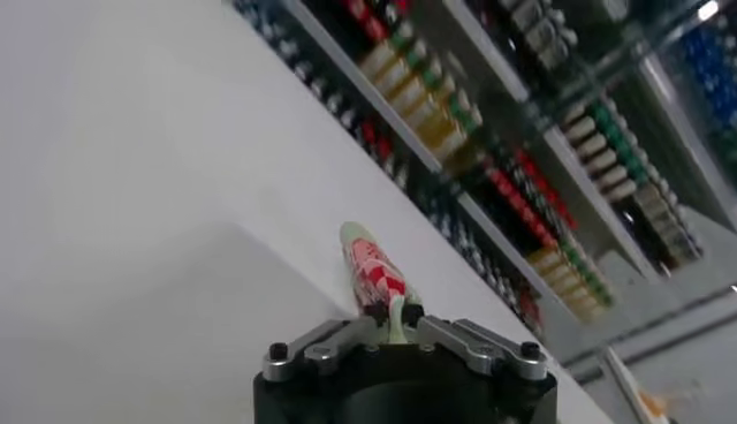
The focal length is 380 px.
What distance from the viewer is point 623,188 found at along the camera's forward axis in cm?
135.5

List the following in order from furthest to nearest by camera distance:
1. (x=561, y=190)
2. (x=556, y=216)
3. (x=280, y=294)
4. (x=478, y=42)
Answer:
1. (x=561, y=190)
2. (x=556, y=216)
3. (x=478, y=42)
4. (x=280, y=294)

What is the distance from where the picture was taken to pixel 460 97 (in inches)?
49.88

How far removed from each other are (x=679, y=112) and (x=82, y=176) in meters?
1.60

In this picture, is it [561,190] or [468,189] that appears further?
[561,190]

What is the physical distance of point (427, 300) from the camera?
0.47 metres

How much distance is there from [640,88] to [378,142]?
0.92 metres

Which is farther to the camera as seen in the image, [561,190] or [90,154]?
[561,190]

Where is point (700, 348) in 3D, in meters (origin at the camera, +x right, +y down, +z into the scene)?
(2.156, 0.843, 2.445)

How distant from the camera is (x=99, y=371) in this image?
169 mm

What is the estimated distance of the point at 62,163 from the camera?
21.0cm

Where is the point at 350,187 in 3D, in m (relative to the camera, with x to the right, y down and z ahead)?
(-0.022, -0.039, 0.477)

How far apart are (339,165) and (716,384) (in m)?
3.34

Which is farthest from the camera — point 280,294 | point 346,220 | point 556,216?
point 556,216

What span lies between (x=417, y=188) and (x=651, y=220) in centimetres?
89.0

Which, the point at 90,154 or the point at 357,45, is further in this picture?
the point at 357,45

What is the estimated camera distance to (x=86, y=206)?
0.21m

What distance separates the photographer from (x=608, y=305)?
155.9 cm

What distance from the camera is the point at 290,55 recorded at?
122.9 cm

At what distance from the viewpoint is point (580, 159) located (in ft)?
4.38

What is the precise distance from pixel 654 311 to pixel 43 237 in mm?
1845

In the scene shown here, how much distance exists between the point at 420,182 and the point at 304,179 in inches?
39.41

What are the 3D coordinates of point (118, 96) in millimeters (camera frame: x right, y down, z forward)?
(-178, -86, 267)
